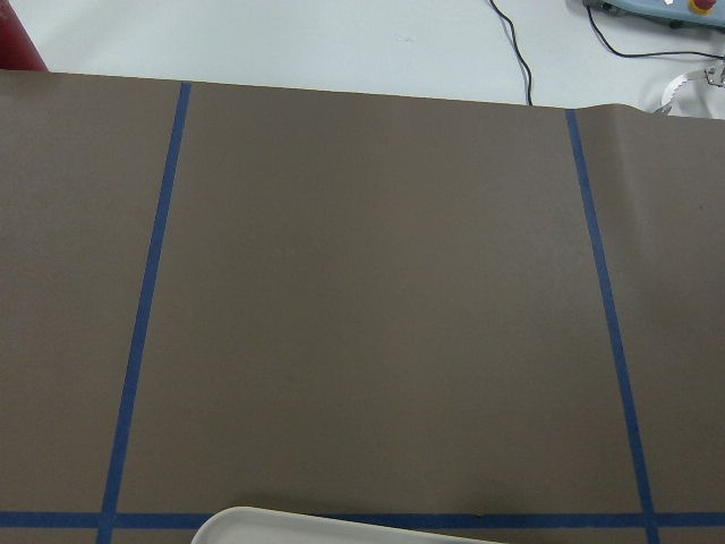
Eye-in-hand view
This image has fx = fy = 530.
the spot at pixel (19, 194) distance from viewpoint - 18.1 inches
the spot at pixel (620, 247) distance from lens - 19.6 inches
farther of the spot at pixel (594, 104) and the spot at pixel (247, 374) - the spot at pixel (594, 104)
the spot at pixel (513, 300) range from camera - 18.3 inches
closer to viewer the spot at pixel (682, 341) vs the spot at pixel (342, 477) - the spot at pixel (342, 477)
